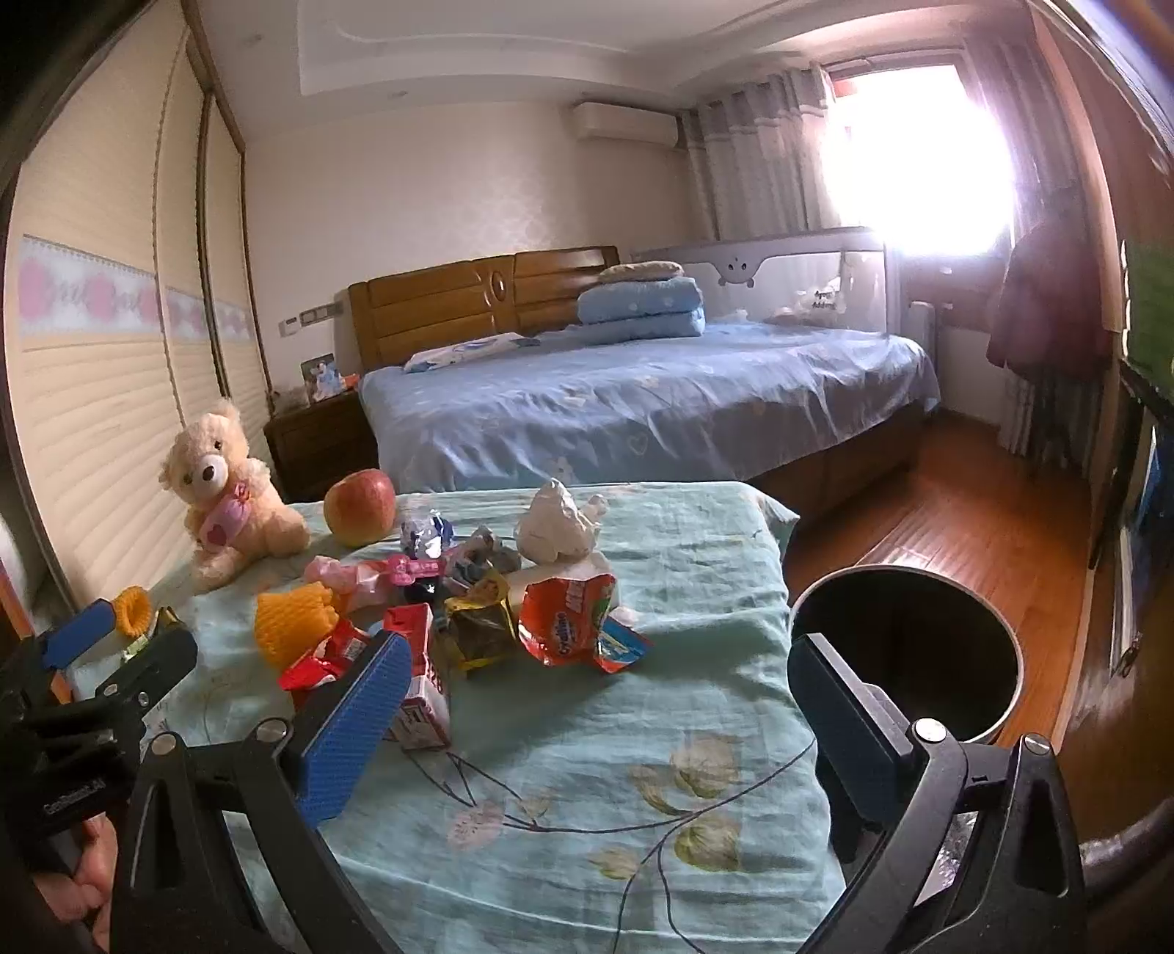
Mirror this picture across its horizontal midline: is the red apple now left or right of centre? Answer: Left
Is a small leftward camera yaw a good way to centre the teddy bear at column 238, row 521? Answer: Yes
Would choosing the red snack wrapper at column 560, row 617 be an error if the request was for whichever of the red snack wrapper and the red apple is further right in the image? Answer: No
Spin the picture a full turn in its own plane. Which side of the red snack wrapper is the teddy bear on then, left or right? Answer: Left
